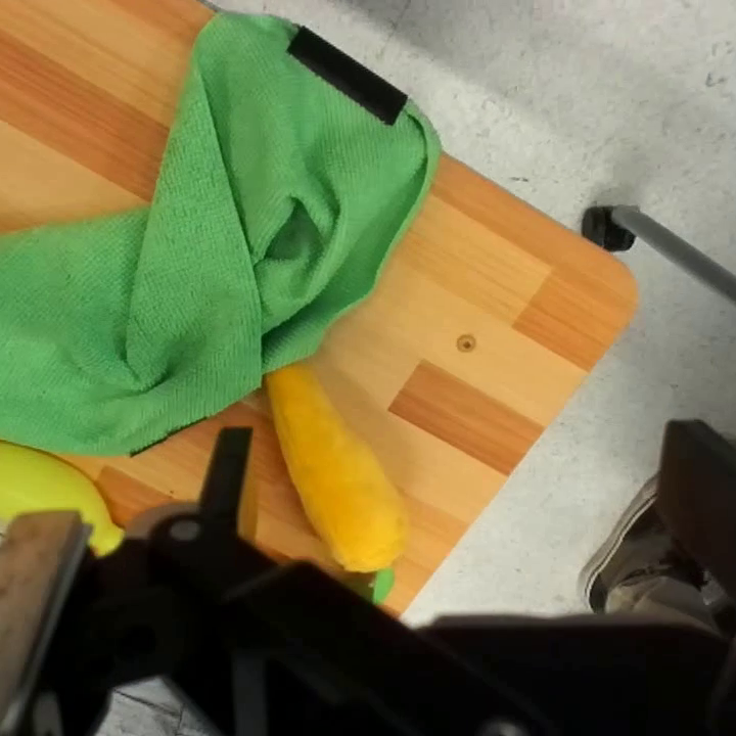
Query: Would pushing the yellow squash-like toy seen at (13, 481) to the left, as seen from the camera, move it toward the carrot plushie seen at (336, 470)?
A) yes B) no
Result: B)
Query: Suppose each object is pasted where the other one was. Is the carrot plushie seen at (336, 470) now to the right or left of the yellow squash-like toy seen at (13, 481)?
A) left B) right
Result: A)
